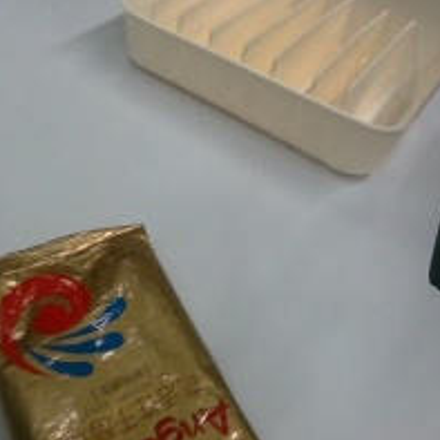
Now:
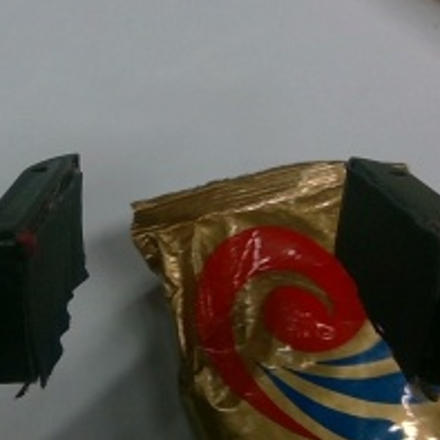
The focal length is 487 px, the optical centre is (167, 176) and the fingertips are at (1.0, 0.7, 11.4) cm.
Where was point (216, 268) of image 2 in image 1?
[8, 302]
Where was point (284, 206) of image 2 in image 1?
[56, 261]
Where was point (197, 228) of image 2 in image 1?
[0, 281]
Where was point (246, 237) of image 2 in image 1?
[28, 282]
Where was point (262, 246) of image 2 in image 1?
[36, 286]
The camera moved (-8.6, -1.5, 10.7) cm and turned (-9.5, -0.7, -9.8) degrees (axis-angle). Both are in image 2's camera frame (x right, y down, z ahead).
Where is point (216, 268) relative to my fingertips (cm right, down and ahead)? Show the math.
Same point in image 1: (8, 302)
Lens distortion: small
Without the rotation = (8, 302) rotated by (9.5, 0.7, 9.8) degrees = (6, 191)
Shift in x = 6 - 216 = -210 px
Pixels from centre = 6 - 167 = -161 px
Depth = (focal length * move right - pixels from centre * move ahead) / shift = (487 * (-8.6) - (-161) * 10.7) / (-210) = (-4188.2 - (-1722.7)) / (-210) = -2465.5 / (-210) = 11.7 cm
Right of the camera = (x - centre x) * depth / focal length = (216 - 167) * 11.7 / 487 = 1.2 cm
Down from the camera = (y - centre y) * depth / focal length = (268 - 176) * 11.7 / 487 = 2.2 cm
Offset = (right, down, depth) - fingertips = (1.2, 2.2, 11.7) - (1.0, 0.7, 11.4) = (0.2, 1.5, 0.3) cm
Is that point where the fingertips would close? maybe
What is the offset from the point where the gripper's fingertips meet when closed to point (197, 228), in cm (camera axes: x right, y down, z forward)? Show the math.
Same point in image 1: (0, 281)
Lens distortion: small
Without the rotation = (0, 281) rotated by (9.5, 0.7, 9.8) degrees = (1, 170)
Shift in x = 1 - 197 = -196 px
Pixels from centre = 1 - 167 = -166 px
Depth = (focal length * move right - pixels from centre * move ahead) / shift = (487 * (-8.6) - (-166) * 10.7) / (-196) = (-4188.2 - (-1776.2)) / (-196) = -2412 / (-196) = 12.3 cm
Right of the camera = (x - centre x) * depth / focal length = (197 - 167) * 12.3 / 487 = 0.8 cm
Down from the camera = (y - centre y) * depth / focal length = (228 - 176) * 12.3 / 487 = 1.3 cm
Offset = (right, down, depth) - fingertips = (0.8, 1.3, 12.3) - (1.0, 0.7, 11.4) = (-0.2, 0.6, 0.9) cm
Is that point where the fingertips would close? maybe
